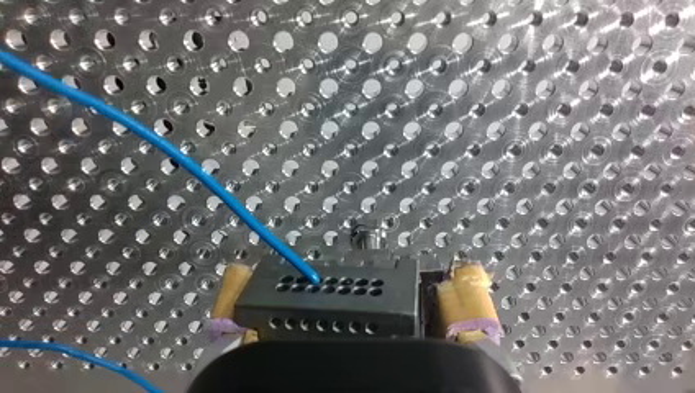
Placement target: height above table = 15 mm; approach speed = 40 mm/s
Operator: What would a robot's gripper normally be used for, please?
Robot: A gripper is normally used for grasping, holding and moving objects.
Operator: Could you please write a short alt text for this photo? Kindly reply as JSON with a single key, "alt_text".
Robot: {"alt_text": "A wrist-camera view of a dark block with rows of round holes, held between yellowish padded fingers above a shiny metal surface full of holes, with blue cables on the left."}
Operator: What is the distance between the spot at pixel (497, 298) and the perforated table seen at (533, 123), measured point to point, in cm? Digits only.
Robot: 10.2
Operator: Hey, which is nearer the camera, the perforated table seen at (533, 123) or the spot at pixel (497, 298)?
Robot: perforated table seen at (533, 123)
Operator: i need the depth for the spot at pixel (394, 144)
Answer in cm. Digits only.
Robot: 24.1
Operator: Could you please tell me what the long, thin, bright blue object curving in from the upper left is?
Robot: It appears to be a blue cable.
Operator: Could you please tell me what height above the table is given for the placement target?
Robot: The height above the table is given as 15 mm.
